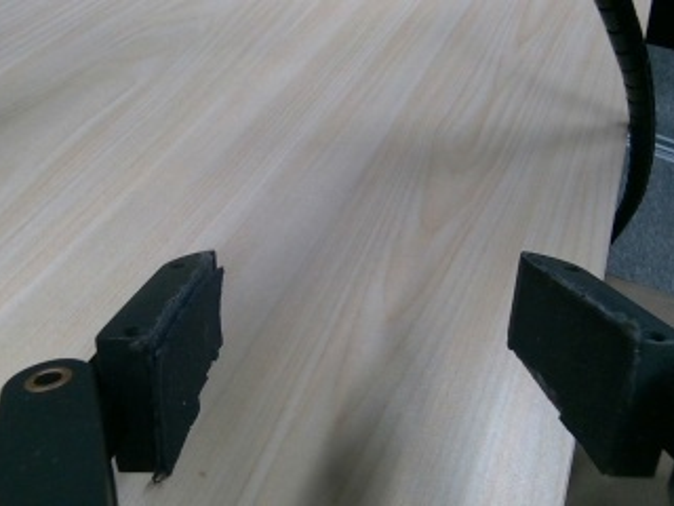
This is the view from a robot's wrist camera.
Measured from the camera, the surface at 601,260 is 7.2 inches away.
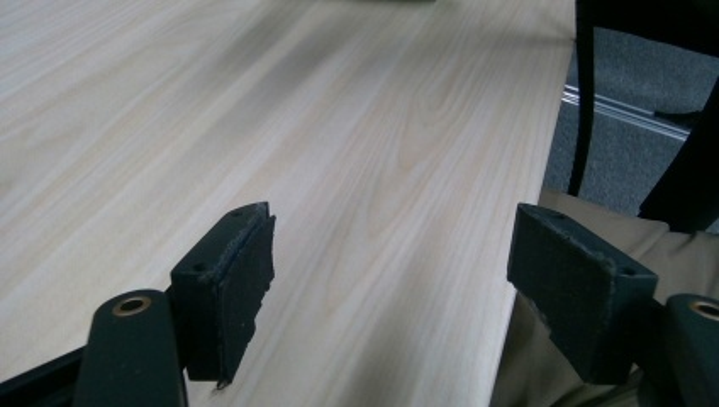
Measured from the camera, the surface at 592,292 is 2.8 inches away.
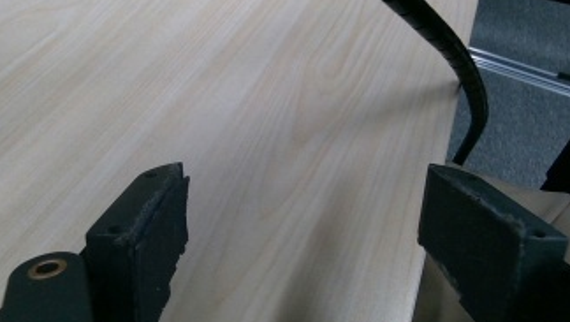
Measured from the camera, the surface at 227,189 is 6.7 inches away.
